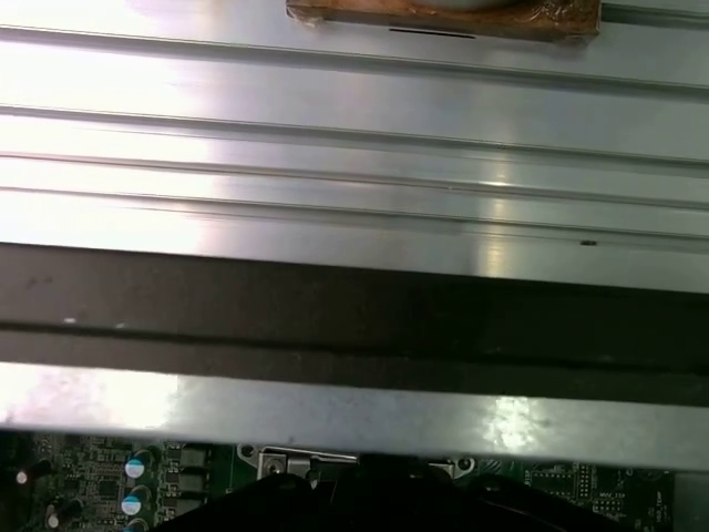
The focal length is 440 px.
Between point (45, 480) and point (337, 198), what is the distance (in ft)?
0.595

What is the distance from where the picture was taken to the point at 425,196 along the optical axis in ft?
0.754

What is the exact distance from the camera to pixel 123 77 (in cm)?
21.9

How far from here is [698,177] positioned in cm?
23.4

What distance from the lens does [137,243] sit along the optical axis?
22.2cm

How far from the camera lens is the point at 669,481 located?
7.66 inches

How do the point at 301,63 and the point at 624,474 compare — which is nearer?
the point at 624,474

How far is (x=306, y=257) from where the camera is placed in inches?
8.91

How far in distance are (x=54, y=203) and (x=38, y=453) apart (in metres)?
0.118

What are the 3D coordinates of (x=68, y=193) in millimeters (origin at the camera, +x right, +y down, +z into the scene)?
(-144, -39, 221)

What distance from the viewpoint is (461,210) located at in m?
0.230

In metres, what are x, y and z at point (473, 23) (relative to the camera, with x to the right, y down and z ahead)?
(0.061, -0.125, 0.220)

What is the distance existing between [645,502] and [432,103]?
0.212 metres

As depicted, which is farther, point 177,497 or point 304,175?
point 304,175

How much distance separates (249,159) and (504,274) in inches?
5.71

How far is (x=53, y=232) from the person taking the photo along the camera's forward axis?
0.218m

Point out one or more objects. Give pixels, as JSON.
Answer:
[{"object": "case wall", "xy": [355, 311]}]
